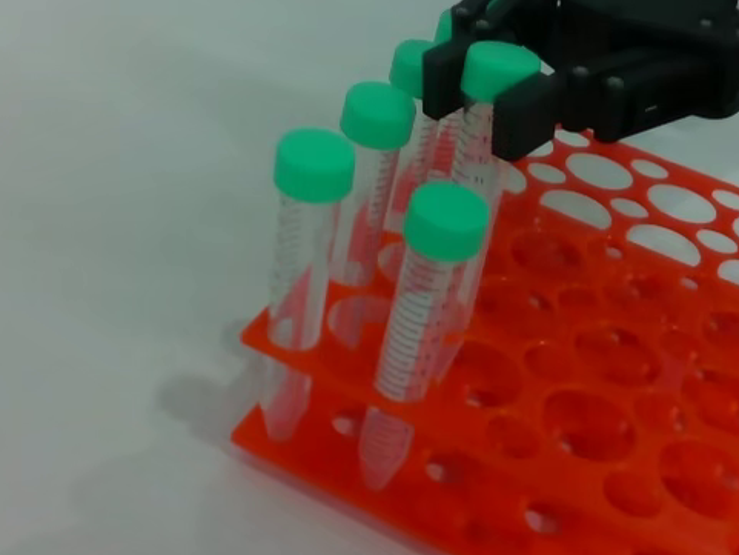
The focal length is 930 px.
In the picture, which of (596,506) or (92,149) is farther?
(92,149)

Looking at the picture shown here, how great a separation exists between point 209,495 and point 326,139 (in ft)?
0.404

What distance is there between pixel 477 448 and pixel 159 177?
0.221 meters

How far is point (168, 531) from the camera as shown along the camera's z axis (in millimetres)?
289

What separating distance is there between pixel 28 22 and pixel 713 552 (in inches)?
16.95

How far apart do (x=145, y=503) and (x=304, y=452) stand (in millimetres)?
52

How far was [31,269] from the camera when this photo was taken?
365 mm

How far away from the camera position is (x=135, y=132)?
44.5cm

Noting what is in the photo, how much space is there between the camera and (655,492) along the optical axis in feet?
0.863

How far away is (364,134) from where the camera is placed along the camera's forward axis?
27.0 cm

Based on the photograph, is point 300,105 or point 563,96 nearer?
point 563,96

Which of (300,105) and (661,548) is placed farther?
(300,105)

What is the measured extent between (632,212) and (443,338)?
153 millimetres

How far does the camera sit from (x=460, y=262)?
24.8cm

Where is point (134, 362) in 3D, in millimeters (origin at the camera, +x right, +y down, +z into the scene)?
(-84, 30, 338)

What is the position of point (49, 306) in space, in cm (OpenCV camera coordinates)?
(-11.8, 1.1, 35.2)

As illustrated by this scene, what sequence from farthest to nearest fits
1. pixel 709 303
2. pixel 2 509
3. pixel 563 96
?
1. pixel 709 303
2. pixel 2 509
3. pixel 563 96

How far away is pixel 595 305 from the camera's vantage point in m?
0.325

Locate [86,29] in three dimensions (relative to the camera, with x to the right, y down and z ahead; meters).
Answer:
(-0.151, -0.133, 0.514)

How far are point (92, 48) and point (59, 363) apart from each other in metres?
0.226

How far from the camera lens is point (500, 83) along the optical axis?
25.4cm

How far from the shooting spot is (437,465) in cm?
31.8

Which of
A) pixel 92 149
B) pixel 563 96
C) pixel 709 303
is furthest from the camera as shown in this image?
pixel 92 149
